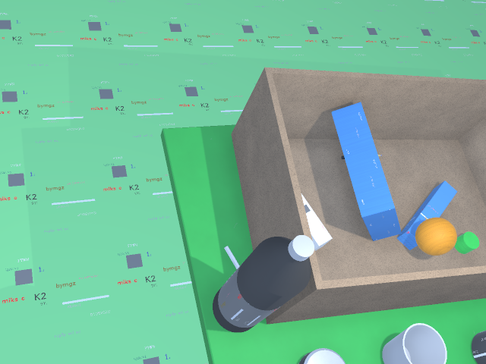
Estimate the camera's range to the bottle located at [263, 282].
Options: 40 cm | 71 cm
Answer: 71 cm
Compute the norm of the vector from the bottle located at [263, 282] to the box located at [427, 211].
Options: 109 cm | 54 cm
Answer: 54 cm
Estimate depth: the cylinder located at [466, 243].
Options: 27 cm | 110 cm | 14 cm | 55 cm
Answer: 110 cm
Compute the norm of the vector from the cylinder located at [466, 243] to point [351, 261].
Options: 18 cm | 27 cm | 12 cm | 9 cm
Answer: 27 cm
